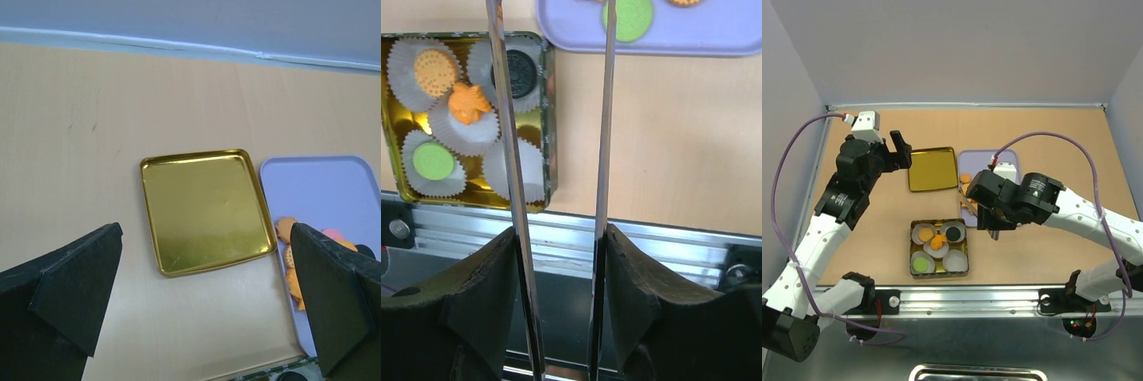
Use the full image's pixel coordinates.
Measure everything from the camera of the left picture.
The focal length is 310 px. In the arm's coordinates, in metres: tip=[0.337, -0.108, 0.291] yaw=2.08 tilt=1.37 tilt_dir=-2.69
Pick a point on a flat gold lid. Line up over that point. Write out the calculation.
Flat gold lid: at (204, 210)
Where the gripper would land: (161, 305)
Offset right in the image ~ 0.053 m
Offset up in the image ~ 0.132 m
Image right, in the arm's axes = (cos(yaw), sin(yaw)) = (cos(2.08), sin(2.08)) = (-0.487, 0.873)
Image up, in the arm's axes = (-sin(yaw), cos(yaw)) = (-0.873, -0.487)
Move = offset right * image right + offset up * image up = 0.053 * (-0.487, 0.873) + 0.132 * (-0.873, -0.487) = (-0.141, -0.018) m
New position = tip + move = (0.337, -0.108) + (-0.141, -0.018) = (0.196, -0.126) m
Distance to move = sqrt((-0.141)**2 + (-0.018)**2) = 0.142 m
Lined up already (within 0.02 m)? 0.142 >= 0.02, so no
